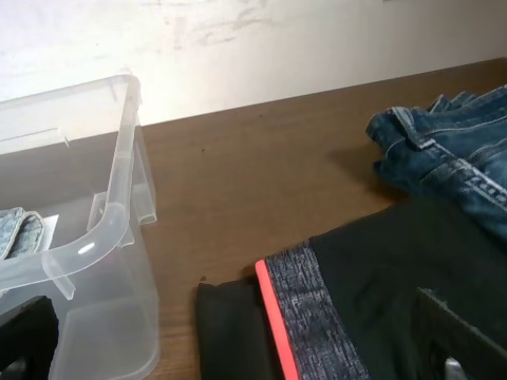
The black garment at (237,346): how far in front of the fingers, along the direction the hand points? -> Roughly 0.096 meters.
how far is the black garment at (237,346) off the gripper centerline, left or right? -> Right 0.012 meters.
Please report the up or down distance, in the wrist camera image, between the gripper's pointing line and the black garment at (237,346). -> Down 0.124 meters.
